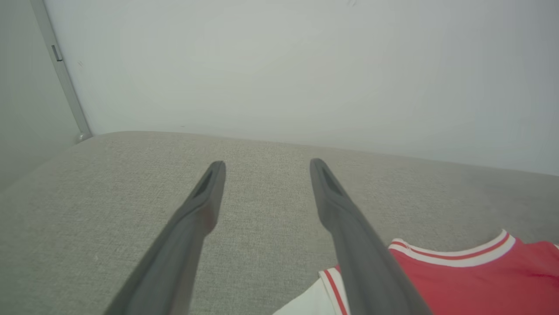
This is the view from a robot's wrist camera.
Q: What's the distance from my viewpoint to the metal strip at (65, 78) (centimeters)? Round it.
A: 51cm
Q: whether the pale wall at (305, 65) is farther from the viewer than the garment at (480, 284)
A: yes
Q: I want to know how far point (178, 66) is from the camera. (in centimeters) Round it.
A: 50cm
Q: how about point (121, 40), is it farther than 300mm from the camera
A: yes
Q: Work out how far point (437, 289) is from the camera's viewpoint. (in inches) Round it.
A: 7in
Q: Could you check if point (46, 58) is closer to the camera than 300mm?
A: no
